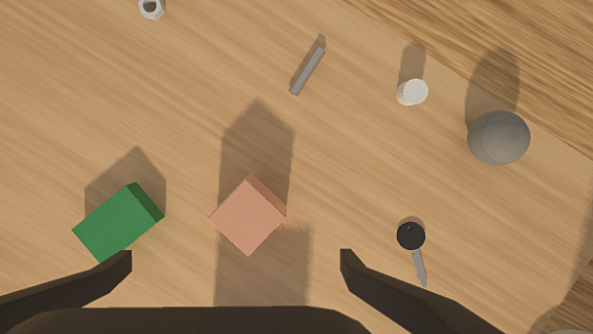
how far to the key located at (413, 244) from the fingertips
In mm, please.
~189 mm
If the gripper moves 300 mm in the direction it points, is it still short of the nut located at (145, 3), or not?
no
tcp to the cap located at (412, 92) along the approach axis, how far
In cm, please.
~12.2 cm
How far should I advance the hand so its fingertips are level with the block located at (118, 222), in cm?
~12.5 cm
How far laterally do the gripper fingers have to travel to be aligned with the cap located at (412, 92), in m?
right: 0.116 m
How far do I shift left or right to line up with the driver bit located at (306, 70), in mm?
right: 39 mm
